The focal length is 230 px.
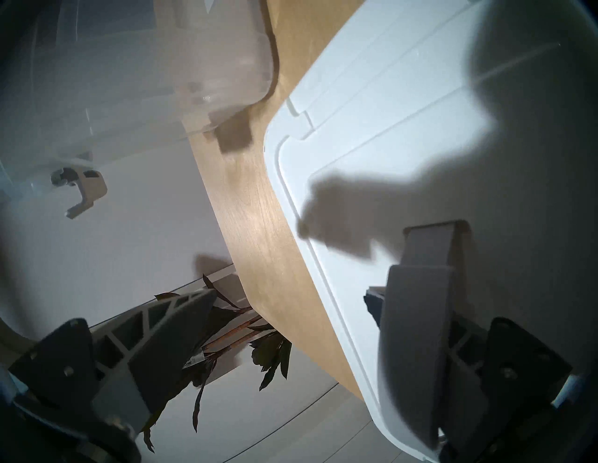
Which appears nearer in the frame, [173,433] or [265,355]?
[265,355]

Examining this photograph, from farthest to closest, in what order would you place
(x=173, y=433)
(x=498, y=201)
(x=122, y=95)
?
(x=173, y=433) → (x=122, y=95) → (x=498, y=201)

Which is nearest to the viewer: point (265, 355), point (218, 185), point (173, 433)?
point (218, 185)

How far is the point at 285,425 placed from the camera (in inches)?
59.41

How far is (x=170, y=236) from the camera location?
120.4cm

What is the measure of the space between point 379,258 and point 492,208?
65 millimetres

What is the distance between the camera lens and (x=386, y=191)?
10.8 cm

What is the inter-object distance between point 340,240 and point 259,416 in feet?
5.978

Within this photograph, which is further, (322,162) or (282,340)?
(282,340)

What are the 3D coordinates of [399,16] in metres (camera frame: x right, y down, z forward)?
(0.038, -0.079, 0.067)

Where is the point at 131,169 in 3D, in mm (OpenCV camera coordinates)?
(-866, -320, 1098)

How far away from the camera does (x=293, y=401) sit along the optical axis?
1.546 m

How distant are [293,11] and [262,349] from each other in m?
1.015

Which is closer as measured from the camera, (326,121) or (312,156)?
(326,121)

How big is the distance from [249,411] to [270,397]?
0.575 feet

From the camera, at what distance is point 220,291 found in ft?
3.771

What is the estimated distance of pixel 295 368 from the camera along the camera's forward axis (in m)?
1.550

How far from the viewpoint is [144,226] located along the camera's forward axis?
113.7cm

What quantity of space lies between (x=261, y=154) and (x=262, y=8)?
0.356 ft

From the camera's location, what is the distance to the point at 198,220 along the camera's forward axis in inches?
50.24

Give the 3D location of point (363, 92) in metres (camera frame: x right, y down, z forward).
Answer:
(0.030, -0.062, 0.096)

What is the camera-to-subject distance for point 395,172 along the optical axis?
0.100m

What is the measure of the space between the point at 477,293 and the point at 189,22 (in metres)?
0.197
